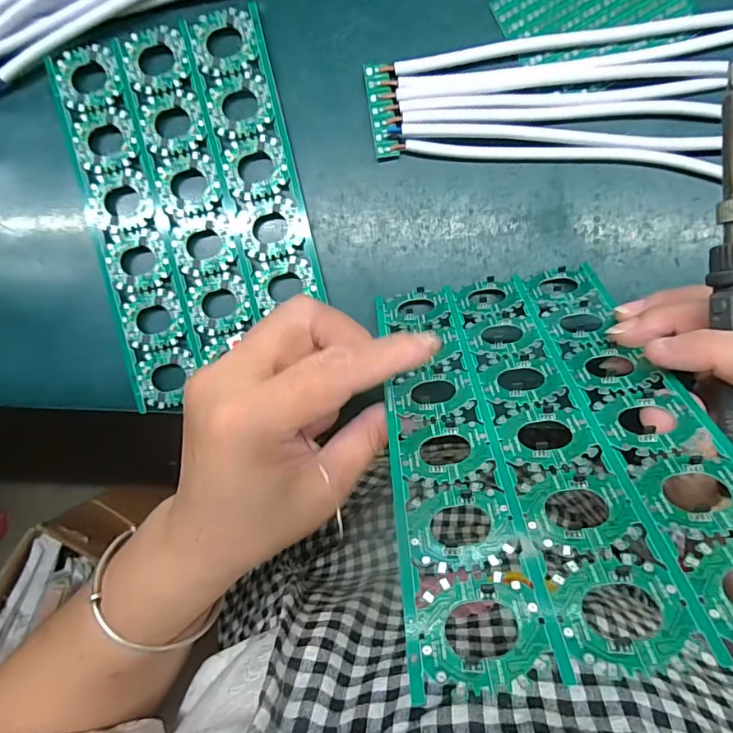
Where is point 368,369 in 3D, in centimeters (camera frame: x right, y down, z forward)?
(0.1, 0.2, 17.3)

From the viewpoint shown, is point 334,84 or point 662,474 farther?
point 334,84

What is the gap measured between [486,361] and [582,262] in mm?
99

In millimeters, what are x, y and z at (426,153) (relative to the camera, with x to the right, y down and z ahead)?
(35, -117, 268)

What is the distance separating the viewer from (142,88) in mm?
278

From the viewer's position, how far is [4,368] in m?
0.29

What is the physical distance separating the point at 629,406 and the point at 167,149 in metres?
0.27

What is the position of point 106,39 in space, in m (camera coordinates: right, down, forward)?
(-0.143, -0.180, 0.282)

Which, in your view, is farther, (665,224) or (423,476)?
(665,224)

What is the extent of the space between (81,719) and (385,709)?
0.631 feet

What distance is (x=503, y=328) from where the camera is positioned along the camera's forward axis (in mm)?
234

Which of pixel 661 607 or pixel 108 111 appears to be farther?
pixel 108 111

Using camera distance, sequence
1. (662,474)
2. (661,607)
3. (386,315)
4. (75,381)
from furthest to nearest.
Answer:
(75,381) → (386,315) → (662,474) → (661,607)

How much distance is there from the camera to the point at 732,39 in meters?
0.25

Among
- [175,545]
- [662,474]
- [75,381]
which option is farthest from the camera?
[75,381]

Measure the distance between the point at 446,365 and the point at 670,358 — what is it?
0.301 ft

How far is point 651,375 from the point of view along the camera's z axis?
191mm

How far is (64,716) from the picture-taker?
9.34 inches

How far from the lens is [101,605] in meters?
0.22

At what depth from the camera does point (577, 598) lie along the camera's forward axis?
5.03 inches

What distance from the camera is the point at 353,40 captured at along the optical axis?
10.78 inches

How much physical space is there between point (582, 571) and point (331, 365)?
104 mm

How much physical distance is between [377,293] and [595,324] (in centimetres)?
11.7
